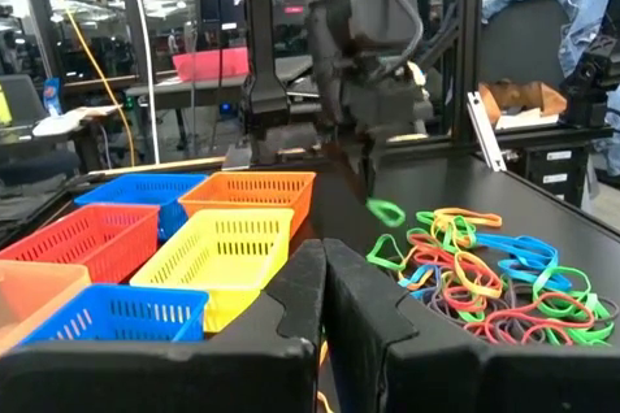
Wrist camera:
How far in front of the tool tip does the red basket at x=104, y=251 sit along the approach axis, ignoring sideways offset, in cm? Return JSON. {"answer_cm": 27.2}
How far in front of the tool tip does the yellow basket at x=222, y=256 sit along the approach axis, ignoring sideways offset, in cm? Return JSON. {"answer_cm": 32.5}
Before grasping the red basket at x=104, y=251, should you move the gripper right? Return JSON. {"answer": false}
